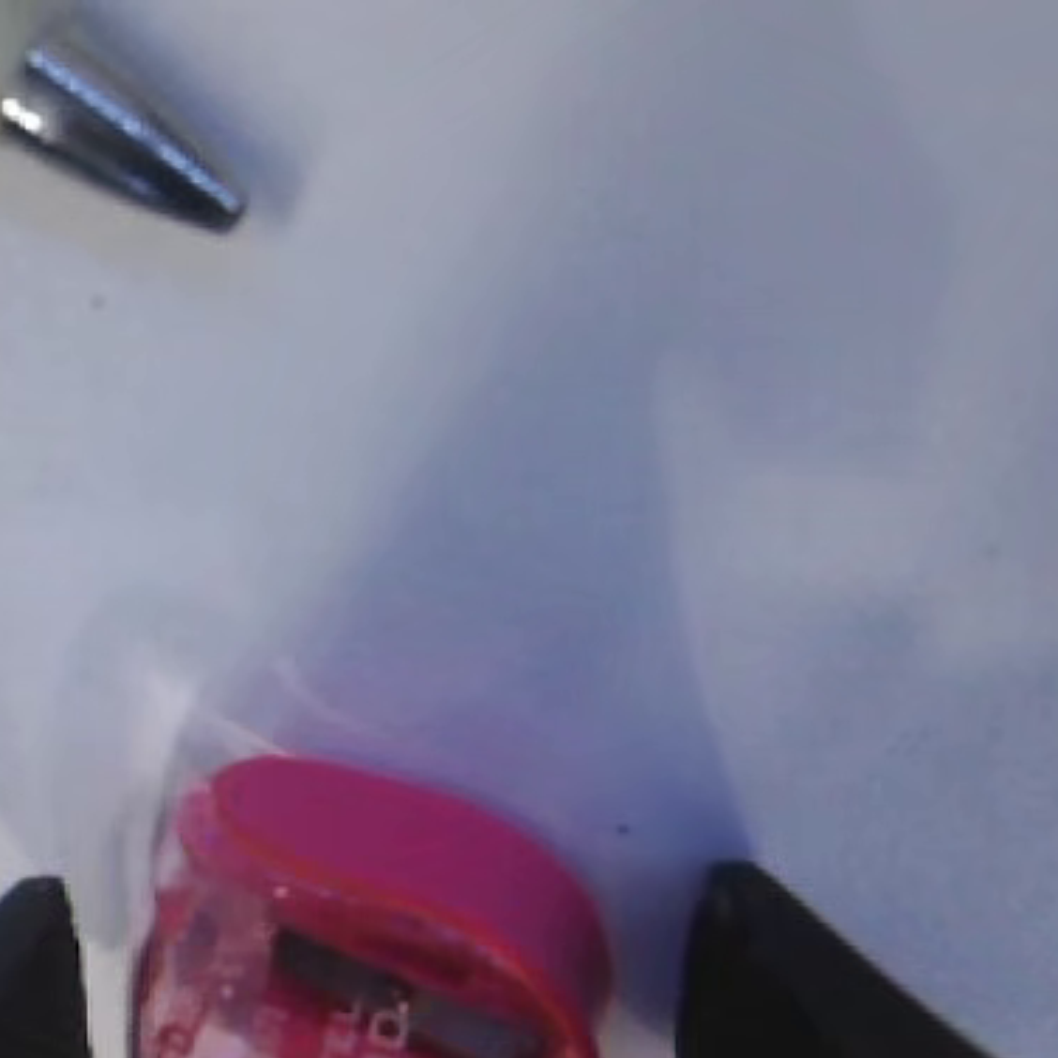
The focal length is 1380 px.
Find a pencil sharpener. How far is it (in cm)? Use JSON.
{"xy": [375, 969], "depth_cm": 11.0}
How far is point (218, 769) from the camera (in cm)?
12.3
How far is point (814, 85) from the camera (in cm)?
9.3
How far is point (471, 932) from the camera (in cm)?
10.7
